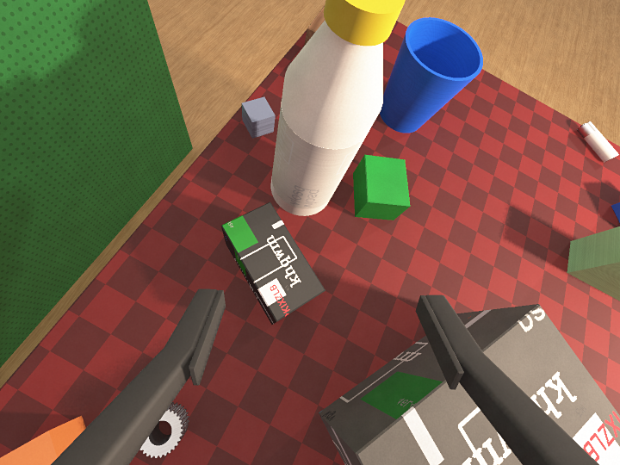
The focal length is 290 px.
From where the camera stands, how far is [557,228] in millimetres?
303

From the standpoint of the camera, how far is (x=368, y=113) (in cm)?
15.0

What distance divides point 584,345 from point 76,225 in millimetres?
890

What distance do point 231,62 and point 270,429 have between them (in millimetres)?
1239

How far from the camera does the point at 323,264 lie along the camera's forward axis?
0.798 feet

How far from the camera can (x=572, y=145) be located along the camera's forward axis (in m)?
0.351

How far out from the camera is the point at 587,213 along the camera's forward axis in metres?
0.319

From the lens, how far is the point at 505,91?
362 millimetres

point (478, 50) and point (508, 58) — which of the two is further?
point (508, 58)

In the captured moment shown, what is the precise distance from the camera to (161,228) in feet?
0.750

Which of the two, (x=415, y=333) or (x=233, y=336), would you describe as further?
(x=415, y=333)

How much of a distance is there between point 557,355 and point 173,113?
886 mm

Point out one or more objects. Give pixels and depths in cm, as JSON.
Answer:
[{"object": "gear", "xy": [160, 439], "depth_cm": 17.7}, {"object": "box", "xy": [271, 262], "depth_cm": 19.1}, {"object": "block", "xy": [381, 188], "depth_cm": 24.1}, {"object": "cup", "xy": [422, 84], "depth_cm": 24.4}, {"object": "battery", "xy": [597, 141], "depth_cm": 34.6}, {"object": "bottle", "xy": [330, 102], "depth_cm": 14.0}]

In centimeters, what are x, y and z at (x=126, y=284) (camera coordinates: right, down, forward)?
(-13.2, 3.7, 21.1)

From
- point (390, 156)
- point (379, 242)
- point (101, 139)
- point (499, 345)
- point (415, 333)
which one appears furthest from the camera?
point (101, 139)

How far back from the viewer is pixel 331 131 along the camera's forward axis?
0.150 m

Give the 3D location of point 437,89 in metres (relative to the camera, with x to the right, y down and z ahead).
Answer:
(0.106, -0.118, 0.244)

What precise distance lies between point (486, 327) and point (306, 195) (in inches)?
5.84
